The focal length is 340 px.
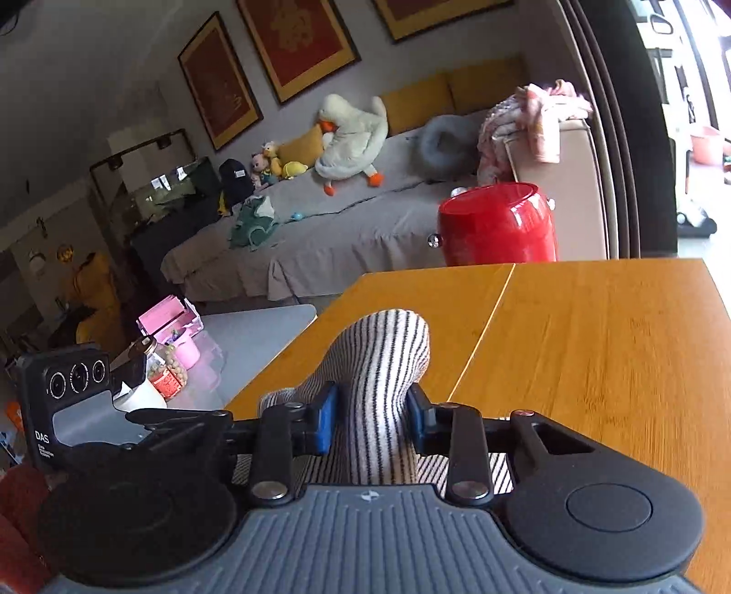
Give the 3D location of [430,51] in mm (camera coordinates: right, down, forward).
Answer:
(308, -1314, 1348)

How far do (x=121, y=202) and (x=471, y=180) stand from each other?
2.759m

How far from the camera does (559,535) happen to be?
0.123 feet

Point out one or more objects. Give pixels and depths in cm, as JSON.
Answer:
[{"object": "red pot", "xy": [498, 224], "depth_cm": 59.8}, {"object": "garment", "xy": [379, 365], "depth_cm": 13.3}]

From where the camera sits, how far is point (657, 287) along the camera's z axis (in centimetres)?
27.0

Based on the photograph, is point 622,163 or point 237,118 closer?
point 622,163

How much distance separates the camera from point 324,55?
161.4 cm

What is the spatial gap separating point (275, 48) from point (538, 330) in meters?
2.386

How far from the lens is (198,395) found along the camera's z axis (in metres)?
0.704

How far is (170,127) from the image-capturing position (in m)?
2.570

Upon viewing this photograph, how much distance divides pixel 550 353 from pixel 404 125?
1636 mm

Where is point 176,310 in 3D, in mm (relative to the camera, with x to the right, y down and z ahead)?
(-708, 3, 1108)

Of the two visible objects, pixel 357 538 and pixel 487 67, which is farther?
pixel 487 67

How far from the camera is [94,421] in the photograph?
183 millimetres

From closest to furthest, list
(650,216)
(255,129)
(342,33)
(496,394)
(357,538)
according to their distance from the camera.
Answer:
(357,538) < (496,394) < (650,216) < (342,33) < (255,129)

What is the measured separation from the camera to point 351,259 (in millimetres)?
1261

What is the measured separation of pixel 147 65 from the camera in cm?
218.1

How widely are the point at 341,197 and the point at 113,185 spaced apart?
6.914 ft
